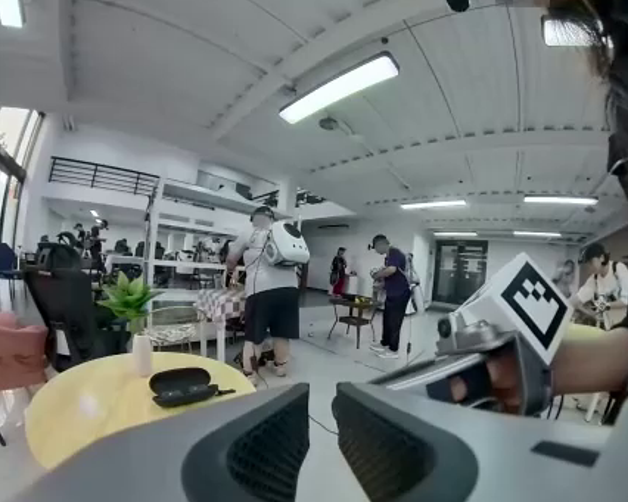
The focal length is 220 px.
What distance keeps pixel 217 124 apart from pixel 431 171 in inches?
130.63

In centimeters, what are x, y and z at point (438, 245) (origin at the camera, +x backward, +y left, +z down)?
(-533.8, -321.2, -20.4)

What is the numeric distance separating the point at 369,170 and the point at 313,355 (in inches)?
118.30

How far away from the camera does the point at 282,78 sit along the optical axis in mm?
1799

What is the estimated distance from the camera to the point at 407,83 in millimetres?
1806

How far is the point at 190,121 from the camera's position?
2.642m

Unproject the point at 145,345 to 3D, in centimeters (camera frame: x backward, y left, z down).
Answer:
(-51.5, 48.6, 25.7)

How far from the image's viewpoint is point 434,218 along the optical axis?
5.295 meters

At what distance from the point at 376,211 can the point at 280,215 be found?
9.625ft

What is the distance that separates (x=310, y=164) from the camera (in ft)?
12.756

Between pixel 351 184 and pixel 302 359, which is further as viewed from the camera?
pixel 351 184

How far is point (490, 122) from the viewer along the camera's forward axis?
1995 mm

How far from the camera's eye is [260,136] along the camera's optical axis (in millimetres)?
3061

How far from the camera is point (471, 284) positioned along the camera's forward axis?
15.865 ft

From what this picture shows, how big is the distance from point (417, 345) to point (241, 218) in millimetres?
6562

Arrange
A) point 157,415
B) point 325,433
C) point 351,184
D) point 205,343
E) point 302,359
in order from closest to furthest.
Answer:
point 157,415 < point 325,433 < point 205,343 < point 302,359 < point 351,184

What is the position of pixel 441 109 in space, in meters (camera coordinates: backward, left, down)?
(-2.042, -1.349, -1.565)

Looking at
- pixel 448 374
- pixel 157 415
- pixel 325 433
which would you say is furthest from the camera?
pixel 325 433

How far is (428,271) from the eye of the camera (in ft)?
17.094

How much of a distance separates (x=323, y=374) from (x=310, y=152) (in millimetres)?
3178

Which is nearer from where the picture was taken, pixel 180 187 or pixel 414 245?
pixel 180 187

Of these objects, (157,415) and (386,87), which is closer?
(157,415)

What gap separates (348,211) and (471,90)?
13.153 ft
